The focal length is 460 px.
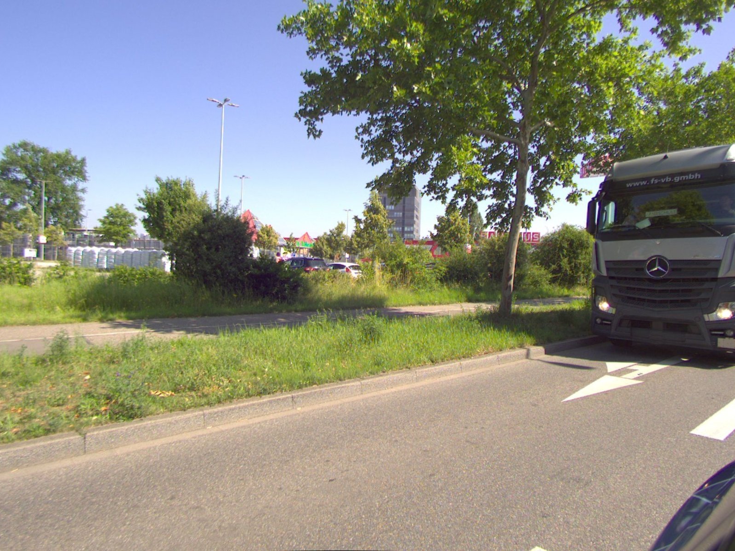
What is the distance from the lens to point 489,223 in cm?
1431

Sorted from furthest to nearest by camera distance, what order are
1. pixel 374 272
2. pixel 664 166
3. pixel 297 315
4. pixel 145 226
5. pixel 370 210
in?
pixel 145 226 > pixel 370 210 > pixel 374 272 > pixel 297 315 > pixel 664 166

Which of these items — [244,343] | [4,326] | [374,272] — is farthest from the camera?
[374,272]

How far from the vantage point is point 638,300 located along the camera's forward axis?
28.6 ft

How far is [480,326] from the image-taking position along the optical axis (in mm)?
8969

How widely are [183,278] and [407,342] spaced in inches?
340

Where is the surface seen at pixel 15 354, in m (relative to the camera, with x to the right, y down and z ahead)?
(-5.05, 1.09, 6.25)

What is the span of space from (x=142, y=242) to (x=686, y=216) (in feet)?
246

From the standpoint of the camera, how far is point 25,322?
9606mm

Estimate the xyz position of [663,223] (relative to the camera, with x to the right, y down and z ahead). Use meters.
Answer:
(5.19, -0.88, 8.37)

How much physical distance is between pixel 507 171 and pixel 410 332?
7.91m

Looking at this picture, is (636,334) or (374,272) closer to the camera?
(636,334)

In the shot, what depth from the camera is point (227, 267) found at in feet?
47.2

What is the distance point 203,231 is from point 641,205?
11.8 meters

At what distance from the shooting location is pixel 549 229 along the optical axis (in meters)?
29.9

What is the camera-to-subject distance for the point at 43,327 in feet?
30.9

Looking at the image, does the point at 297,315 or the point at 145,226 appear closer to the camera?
the point at 297,315

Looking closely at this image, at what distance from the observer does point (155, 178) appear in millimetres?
33096

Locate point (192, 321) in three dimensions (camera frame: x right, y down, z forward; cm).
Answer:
(-435, 109, 1107)

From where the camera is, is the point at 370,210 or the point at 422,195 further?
the point at 370,210

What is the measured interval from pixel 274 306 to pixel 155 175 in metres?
24.4

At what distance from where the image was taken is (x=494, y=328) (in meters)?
8.88

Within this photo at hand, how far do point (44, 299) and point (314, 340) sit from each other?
312 inches
